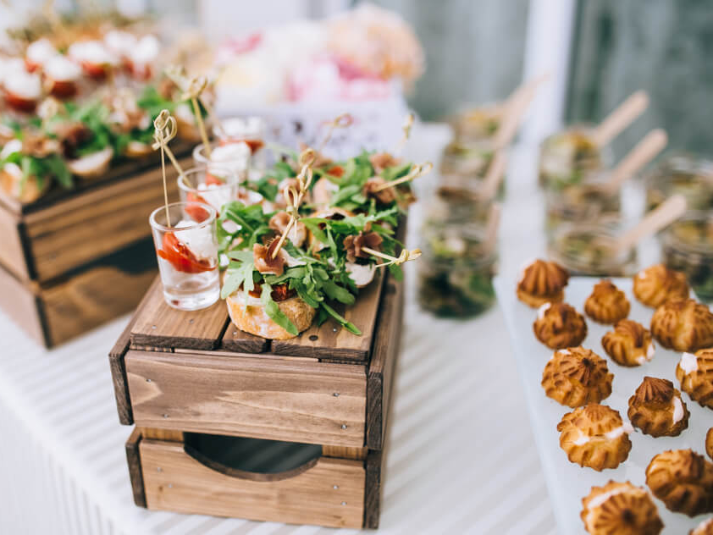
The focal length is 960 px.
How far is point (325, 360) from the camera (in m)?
0.57
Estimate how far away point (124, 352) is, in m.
0.59
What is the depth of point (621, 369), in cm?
63.3
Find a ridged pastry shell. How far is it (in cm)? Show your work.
Location: (621, 517)
Edges: (583, 499), (659, 534)
Apparent size = sqrt((659 - 583)**2 + (534 - 499)**2) = 84 px
True size ~ 4.5 cm
Distance from the camera = focal length * true size / apparent size = 960 * 4.5 / 84 = 51.4 cm
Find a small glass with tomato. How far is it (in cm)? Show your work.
Location: (187, 254)
Edges: (180, 202), (194, 309)
Apparent size = sqrt((194 - 180)**2 + (309 - 202)**2) = 108 px
True size ~ 6.7 cm
Distance from the camera = focal length * true size / apparent size = 960 * 6.7 / 108 = 59.6 cm
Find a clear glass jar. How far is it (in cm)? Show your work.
Location: (456, 270)
Edges: (455, 223), (457, 317)
Apparent size = sqrt((457 - 455)**2 + (317 - 223)**2) = 94 px
True size ~ 7.7 cm
Distance from the camera = focal length * true size / apparent size = 960 * 7.7 / 94 = 78.6 cm
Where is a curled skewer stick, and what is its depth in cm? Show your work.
Location: (407, 177)
Edges: (373, 191), (433, 165)
Apparent size = sqrt((433 - 373)**2 + (191 - 165)**2) = 65 px
True size ~ 4.2 cm
Distance from the camera = focal length * true size / apparent size = 960 * 4.2 / 65 = 62.0 cm
